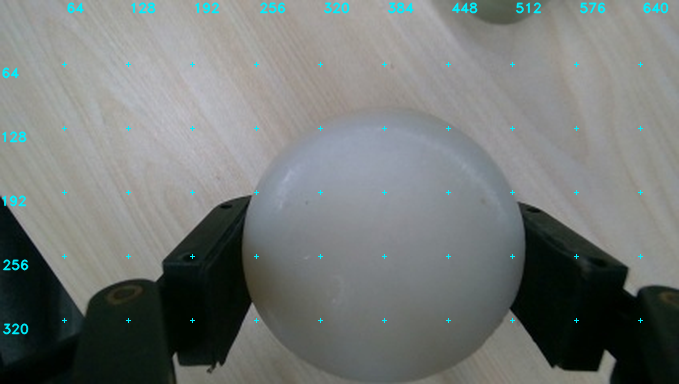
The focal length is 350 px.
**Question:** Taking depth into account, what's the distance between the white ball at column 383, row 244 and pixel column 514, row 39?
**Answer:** A straight line from the white ball at column 383, row 244 to pixel column 514, row 39 would be 130 mm long.

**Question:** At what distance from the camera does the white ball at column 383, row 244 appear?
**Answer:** The camera is separated from the white ball at column 383, row 244 by 71 mm.

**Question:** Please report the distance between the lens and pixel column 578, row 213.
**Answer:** Measured from the camera, pixel column 578, row 213 is 155 mm away.

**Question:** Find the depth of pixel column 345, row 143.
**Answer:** The distance from the camera to pixel column 345, row 143 comes out to 73 mm.

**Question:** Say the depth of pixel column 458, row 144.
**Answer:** Relative to the camera, pixel column 458, row 144 sits at a depth of 73 mm.

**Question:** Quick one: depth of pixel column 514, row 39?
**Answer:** From the lens, pixel column 514, row 39 is about 151 mm away.

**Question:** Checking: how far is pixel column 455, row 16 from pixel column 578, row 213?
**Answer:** The straight-line distance between pixel column 455, row 16 and pixel column 578, row 213 is 104 mm.

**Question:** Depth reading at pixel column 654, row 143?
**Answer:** The camera sees pixel column 654, row 143 at a depth of 152 mm.

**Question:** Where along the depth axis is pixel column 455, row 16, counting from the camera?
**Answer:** Looking through the camera, pixel column 455, row 16 is about 151 mm away.

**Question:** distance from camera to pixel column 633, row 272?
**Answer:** Pixel column 633, row 272 appears at a camera distance of 156 mm.

